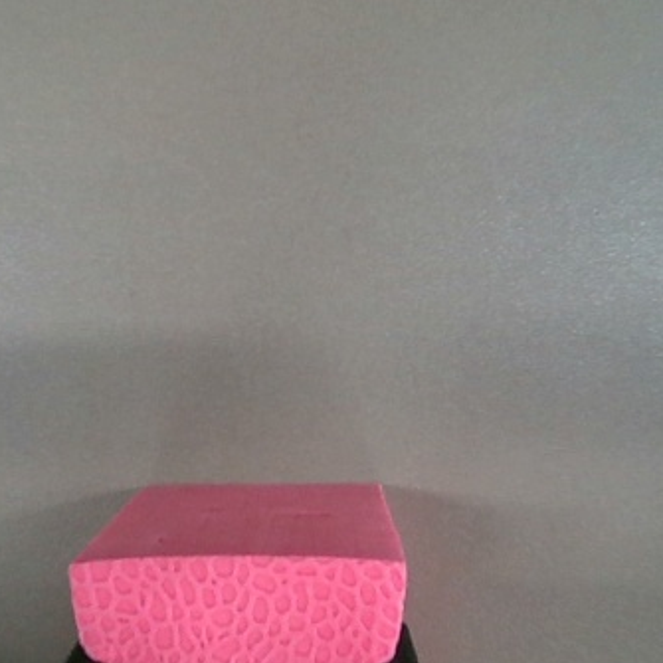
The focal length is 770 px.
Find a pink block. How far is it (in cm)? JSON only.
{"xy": [208, 576], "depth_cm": 13.7}
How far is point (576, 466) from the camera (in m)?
0.192
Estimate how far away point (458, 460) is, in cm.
19.2
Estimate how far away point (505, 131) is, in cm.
18.6
